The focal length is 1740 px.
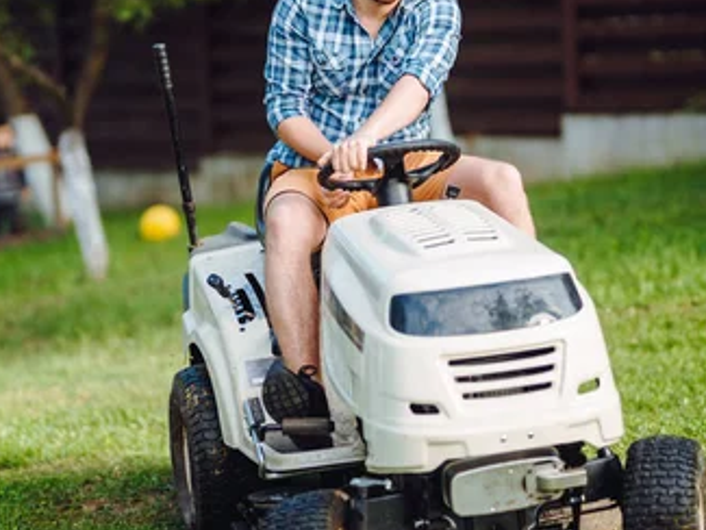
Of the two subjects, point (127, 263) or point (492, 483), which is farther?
point (127, 263)

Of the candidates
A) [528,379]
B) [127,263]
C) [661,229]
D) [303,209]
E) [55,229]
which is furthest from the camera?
[55,229]

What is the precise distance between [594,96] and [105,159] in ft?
17.3

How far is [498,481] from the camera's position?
3.88 m

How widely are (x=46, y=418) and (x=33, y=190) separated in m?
7.93

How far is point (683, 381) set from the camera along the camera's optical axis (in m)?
6.70

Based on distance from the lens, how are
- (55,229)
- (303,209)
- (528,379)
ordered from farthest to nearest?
(55,229), (303,209), (528,379)

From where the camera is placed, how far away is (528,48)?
13.9 metres

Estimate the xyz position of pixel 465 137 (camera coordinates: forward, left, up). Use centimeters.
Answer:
(1435, -93, 105)

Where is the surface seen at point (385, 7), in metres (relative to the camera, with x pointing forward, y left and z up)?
(4.77, -0.09, 0.71)

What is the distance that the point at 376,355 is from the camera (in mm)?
3911

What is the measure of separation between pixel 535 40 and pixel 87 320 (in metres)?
5.14

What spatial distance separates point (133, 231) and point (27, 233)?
94cm

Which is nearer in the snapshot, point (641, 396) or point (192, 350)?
point (192, 350)

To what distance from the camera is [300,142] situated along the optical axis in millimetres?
4637

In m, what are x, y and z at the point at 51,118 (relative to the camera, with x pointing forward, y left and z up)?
(17.34, 3.02, 1.47)

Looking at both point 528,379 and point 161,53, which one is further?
point 161,53

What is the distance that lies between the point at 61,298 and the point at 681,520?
7.68 m

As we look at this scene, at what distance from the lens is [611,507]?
422cm

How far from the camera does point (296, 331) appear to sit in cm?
447

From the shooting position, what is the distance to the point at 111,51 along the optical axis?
1665cm

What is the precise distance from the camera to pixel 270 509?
429 centimetres

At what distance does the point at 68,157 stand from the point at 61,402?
159 inches
